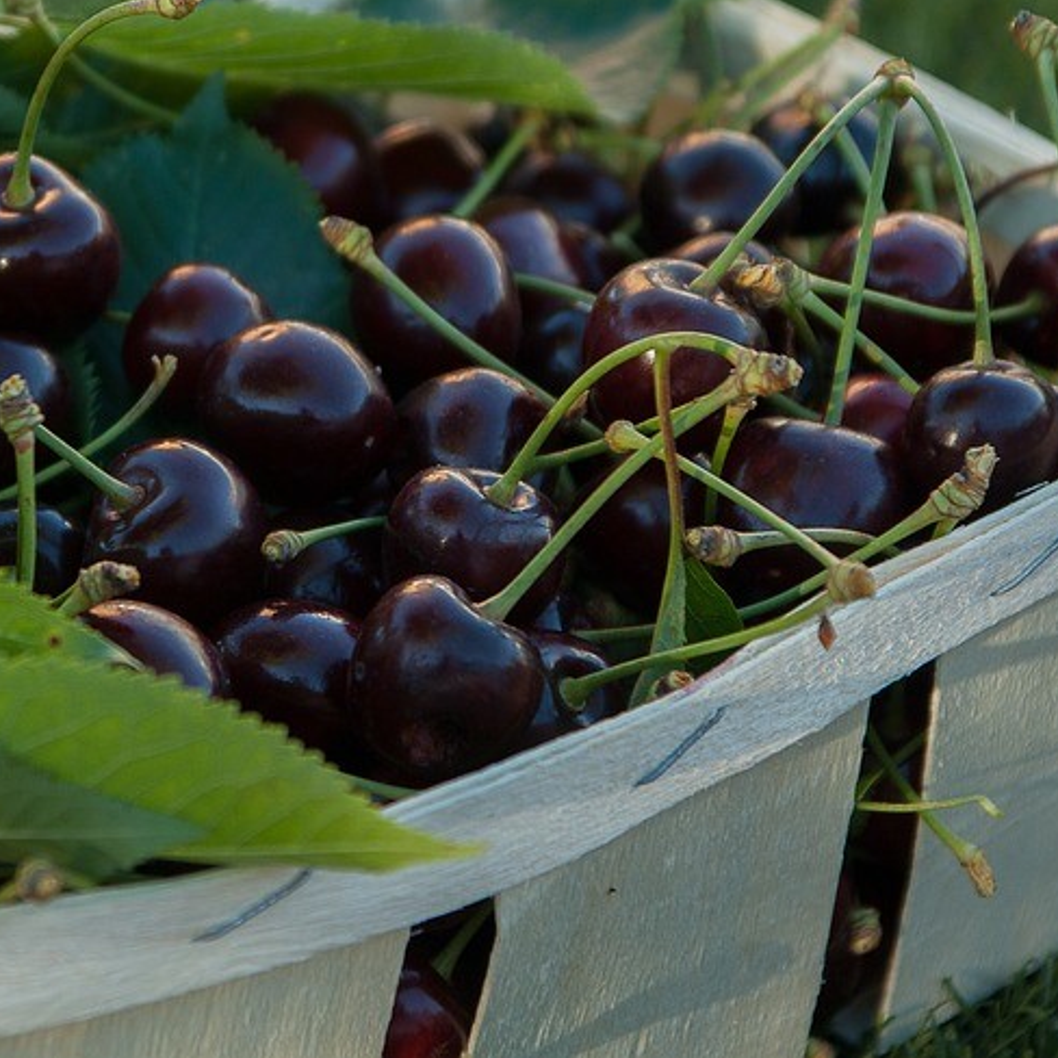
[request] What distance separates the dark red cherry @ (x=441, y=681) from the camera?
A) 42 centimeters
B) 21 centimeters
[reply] A
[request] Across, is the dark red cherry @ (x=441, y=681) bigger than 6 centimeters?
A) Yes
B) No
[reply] B
